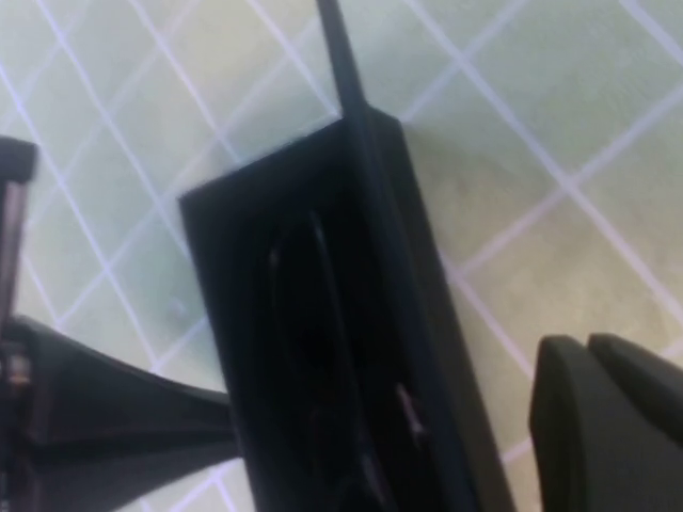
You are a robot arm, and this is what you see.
Question: how far away is the case at (321, 341) from the camera in this shot
A. 31 centimeters
B. 49 centimeters
C. 12 centimeters
D. 20 centimeters
Answer: D

Question: What's the depth of pixel (485, 270) in this frame?
A. 21 centimeters
B. 15 centimeters
C. 31 centimeters
Answer: A

Question: Identify the one closer to the camera: pixel (343, 74) or pixel (58, 127).
A. pixel (343, 74)
B. pixel (58, 127)
Answer: A

Question: does pixel (187, 364) exceed 20 centimeters in distance from the camera
A. Yes
B. No
Answer: A

Question: What distance is there between pixel (536, 245) and the case at (321, 341)?
A. 15 centimeters
B. 10 centimeters
C. 7 centimeters
D. 5 centimeters
Answer: C

Question: distance camera pixel (536, 245)
A. 14 centimeters
B. 20 centimeters
C. 31 centimeters
D. 9 centimeters
Answer: B

Question: Measure pixel (187, 364) to pixel (422, 188), straight line.
A. 13 centimeters
B. 6 centimeters
Answer: A

Question: Distance between pixel (459, 266) and pixel (485, 270) please
Roughly is fine.
Answer: 1 centimeter

